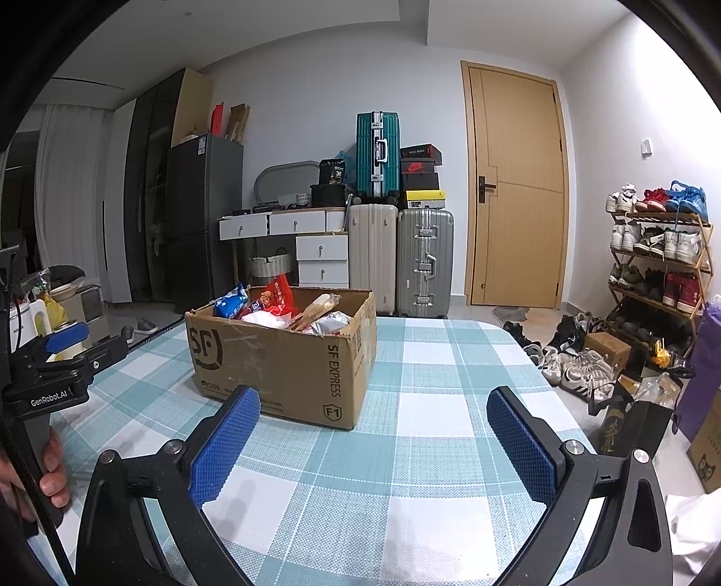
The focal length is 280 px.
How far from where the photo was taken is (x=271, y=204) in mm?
2094

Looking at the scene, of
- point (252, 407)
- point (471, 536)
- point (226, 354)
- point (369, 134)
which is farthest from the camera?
point (369, 134)

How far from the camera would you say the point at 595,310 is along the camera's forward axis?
174.0 cm

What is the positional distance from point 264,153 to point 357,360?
8.721 ft

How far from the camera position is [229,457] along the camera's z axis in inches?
2.90

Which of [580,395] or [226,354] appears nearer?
[226,354]

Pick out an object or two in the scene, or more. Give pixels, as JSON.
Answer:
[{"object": "long pale packet", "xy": [315, 308]}]

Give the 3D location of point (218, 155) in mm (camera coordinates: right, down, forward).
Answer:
(-1297, -1313, 1771)

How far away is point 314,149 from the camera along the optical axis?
212.5 cm

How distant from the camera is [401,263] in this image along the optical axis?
2.022 m

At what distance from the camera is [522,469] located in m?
0.071

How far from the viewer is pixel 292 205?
6.957 ft

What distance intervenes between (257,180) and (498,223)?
7.230 ft

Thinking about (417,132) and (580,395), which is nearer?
(580,395)

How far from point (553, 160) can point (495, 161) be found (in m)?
0.617

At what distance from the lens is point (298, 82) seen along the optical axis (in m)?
1.925

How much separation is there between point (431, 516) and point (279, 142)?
2792 mm

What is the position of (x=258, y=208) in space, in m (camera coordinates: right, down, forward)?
(-0.941, -0.860, 2.021)
